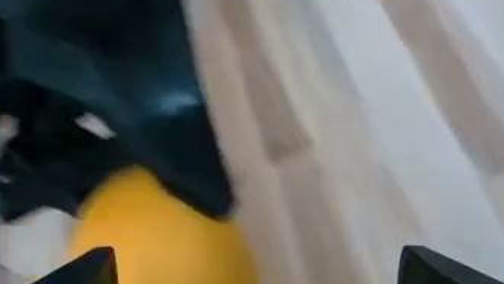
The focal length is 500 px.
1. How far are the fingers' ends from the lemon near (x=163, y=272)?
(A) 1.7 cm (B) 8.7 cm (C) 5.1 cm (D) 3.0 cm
D
